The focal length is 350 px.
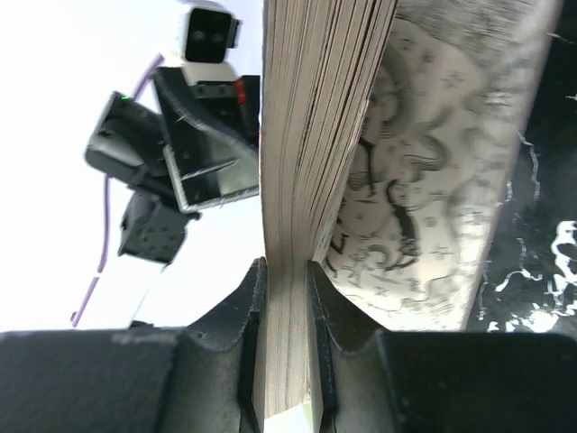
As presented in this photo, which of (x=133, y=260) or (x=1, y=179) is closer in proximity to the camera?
(x=133, y=260)

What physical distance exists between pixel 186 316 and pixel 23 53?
61.7 centimetres

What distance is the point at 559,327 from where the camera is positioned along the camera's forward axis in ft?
0.831

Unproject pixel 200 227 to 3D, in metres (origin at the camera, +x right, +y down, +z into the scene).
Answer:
(-0.209, 0.017, 0.809)

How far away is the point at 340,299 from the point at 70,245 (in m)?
0.806

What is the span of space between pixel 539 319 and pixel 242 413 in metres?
0.287

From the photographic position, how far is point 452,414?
1.16 inches

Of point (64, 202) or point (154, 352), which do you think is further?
point (64, 202)

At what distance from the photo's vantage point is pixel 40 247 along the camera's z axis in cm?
72.7

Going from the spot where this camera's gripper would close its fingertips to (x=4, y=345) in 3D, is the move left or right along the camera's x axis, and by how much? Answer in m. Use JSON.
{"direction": "left", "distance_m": 0.025}

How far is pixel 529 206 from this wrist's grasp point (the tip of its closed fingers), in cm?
20.5

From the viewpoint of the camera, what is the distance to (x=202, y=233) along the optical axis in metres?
0.815

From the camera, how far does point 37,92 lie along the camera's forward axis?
62.7 cm

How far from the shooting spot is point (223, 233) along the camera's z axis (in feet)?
2.725

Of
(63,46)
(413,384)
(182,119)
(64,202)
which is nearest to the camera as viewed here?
(413,384)

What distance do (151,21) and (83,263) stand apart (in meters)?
0.515

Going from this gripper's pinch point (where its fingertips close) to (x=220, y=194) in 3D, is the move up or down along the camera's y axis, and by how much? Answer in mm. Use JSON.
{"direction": "up", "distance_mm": 37}

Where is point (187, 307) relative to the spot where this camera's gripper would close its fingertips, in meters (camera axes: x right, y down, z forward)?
(-0.254, 0.192, 0.707)

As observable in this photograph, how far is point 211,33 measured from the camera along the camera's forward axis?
27.8 cm

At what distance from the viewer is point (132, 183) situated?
0.333 metres

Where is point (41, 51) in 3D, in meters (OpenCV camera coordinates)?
(-0.437, -0.293, 0.607)

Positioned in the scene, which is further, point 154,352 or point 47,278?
point 47,278

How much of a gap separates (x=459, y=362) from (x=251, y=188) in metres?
0.197

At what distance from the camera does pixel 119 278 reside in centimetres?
38.3

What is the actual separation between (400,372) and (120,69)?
29.87 inches

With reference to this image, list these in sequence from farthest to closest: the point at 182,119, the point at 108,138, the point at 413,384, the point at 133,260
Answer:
the point at 133,260
the point at 108,138
the point at 182,119
the point at 413,384

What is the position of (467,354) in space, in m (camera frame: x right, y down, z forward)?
(0.016, 0.013, 0.033)
